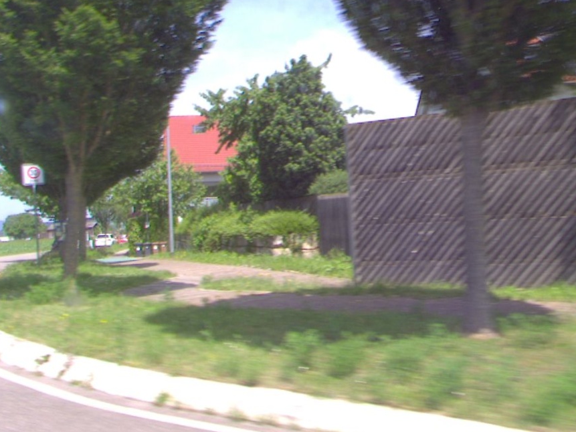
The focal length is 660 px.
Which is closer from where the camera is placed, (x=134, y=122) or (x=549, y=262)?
(x=549, y=262)

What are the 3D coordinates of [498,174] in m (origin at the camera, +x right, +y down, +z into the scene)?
(3.40, -0.65, 10.22)

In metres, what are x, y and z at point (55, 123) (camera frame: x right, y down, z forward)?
(-3.65, -1.44, 11.33)

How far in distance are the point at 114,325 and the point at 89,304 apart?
2.70 meters

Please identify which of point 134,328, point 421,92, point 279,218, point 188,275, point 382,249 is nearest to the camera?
point 421,92

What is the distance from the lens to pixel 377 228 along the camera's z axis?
11.6 metres

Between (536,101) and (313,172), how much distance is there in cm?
1615

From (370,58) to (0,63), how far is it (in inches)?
274

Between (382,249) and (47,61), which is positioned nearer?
(47,61)

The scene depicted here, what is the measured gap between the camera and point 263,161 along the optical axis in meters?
23.4

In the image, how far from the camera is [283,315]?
8482mm

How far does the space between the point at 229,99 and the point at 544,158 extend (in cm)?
2043

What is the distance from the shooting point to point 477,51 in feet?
18.0

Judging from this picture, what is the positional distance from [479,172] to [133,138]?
719 cm

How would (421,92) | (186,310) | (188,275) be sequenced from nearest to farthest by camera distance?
(421,92) → (186,310) → (188,275)

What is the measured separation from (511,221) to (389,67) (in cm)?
516

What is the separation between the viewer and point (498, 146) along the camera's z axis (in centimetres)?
1021

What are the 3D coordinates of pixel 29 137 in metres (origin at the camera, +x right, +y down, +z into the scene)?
(-4.20, -1.27, 11.81)

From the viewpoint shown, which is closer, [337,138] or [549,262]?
[549,262]

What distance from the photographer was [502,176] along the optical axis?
33.4 feet

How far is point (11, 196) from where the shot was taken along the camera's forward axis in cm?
4831

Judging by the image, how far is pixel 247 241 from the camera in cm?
2379

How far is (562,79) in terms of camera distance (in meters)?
5.44
